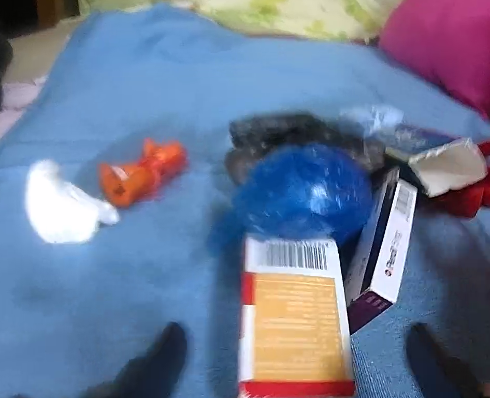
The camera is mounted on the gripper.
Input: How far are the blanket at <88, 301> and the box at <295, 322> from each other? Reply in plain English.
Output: The box at <295, 322> lies at a distance from the blanket at <88, 301> of about 137 mm.
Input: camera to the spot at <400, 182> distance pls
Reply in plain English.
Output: The distance from the camera to the spot at <400, 182> is 185 mm.
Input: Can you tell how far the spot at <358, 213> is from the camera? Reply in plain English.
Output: The image puts the spot at <358, 213> at a depth of 158 mm.
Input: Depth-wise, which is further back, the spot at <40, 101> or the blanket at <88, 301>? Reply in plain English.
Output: Ranking the spot at <40, 101> and the blanket at <88, 301> by depth, the farther comes out as the spot at <40, 101>.
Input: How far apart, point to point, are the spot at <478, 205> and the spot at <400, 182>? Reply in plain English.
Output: The 3D distance between the spot at <478, 205> and the spot at <400, 182> comes to 103 mm.
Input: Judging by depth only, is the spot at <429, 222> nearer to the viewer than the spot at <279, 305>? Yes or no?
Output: no
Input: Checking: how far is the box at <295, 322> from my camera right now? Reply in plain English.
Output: The box at <295, 322> has a depth from the camera of 123 mm.
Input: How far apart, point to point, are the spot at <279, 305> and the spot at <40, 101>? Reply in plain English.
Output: In the real scene, the spot at <279, 305> and the spot at <40, 101> are separated by 497 mm, point to point.
